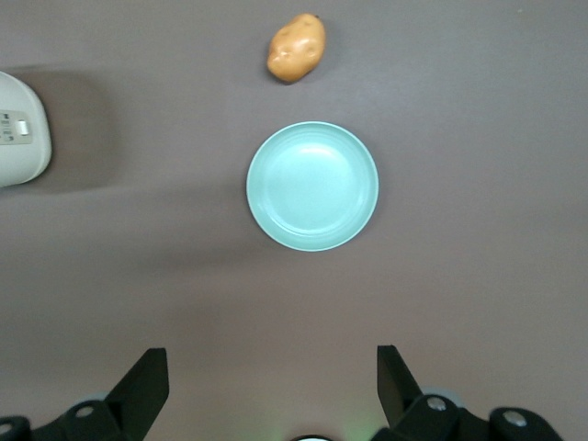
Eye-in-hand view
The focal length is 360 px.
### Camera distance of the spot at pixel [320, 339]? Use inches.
around 24.1 in

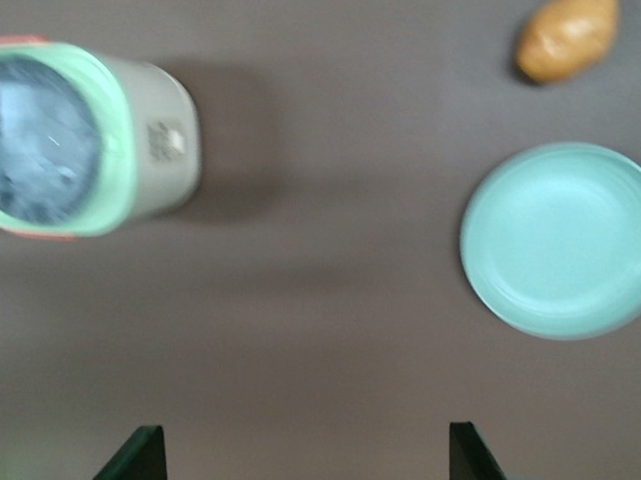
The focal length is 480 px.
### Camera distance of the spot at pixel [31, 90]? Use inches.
around 15.7 in

